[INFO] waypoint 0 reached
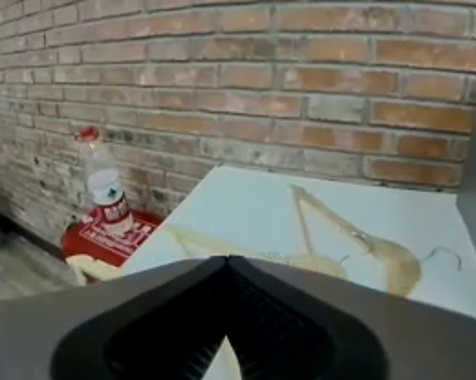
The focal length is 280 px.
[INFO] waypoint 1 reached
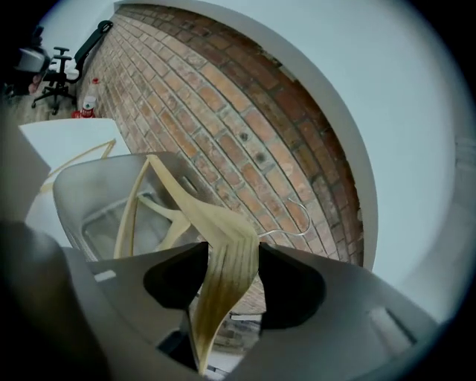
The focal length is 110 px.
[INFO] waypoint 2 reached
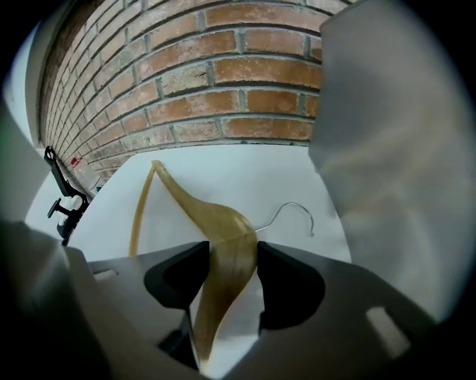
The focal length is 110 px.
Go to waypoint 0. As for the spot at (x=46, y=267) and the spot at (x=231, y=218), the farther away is the spot at (x=46, y=267).
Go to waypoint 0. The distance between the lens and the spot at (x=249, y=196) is 551 millimeters.
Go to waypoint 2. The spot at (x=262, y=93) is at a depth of 177 millimeters.
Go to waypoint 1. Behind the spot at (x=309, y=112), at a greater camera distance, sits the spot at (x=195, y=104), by 53 millimeters.
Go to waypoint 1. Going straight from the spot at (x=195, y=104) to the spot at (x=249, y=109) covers 186 millimeters.
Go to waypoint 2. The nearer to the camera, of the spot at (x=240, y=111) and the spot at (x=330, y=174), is the spot at (x=330, y=174).
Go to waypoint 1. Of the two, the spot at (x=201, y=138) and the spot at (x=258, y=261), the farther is the spot at (x=201, y=138).
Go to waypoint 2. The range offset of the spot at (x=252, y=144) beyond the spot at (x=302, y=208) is 127 millimeters.
